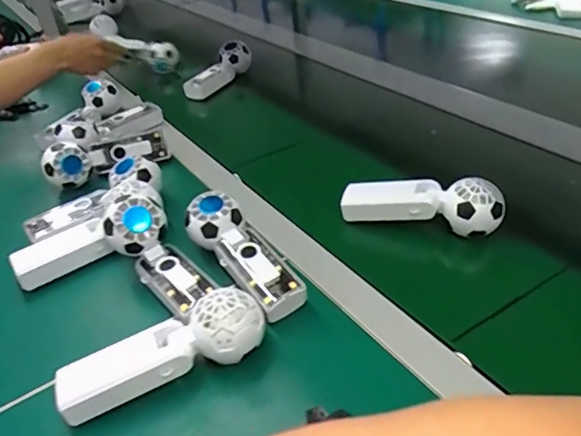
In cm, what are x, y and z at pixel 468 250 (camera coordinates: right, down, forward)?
(19.4, 3.5, 54.3)

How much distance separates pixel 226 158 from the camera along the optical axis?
1069 millimetres

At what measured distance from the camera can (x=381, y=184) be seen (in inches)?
22.56

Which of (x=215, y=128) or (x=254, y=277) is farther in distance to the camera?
(x=215, y=128)

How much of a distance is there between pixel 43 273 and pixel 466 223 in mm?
456

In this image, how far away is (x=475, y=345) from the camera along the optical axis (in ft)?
1.85

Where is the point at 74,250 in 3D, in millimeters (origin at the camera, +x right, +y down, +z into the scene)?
(-238, 36, 546)

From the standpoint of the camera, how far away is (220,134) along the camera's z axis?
1027mm

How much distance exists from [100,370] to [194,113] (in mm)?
658

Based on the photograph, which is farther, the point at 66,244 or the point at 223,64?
the point at 223,64

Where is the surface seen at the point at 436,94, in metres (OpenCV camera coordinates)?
(0.507, -0.428, 1.727)

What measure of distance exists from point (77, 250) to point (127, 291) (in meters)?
0.08

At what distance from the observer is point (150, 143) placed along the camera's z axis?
727mm

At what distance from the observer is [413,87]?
1.69m

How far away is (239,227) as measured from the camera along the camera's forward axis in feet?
1.74

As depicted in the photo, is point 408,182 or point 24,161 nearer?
point 408,182

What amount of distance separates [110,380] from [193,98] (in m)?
0.66

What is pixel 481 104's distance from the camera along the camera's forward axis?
181.6 centimetres

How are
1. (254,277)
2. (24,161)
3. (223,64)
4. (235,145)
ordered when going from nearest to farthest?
1. (254,277)
2. (24,161)
3. (223,64)
4. (235,145)

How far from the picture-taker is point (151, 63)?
42.26 inches

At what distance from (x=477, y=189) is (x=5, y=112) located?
2.765ft

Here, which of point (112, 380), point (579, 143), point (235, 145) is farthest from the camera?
point (579, 143)

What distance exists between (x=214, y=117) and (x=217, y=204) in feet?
1.60
